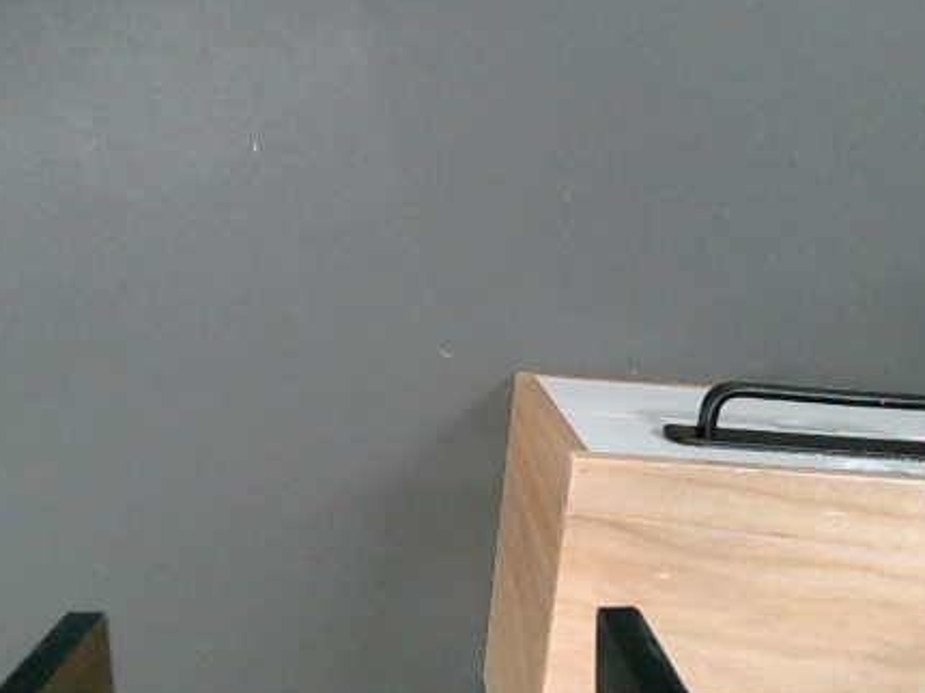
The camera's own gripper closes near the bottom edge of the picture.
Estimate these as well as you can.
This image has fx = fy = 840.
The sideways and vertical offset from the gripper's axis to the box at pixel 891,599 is 26.8 cm right and 9.5 cm down.
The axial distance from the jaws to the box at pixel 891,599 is 27.1 cm.
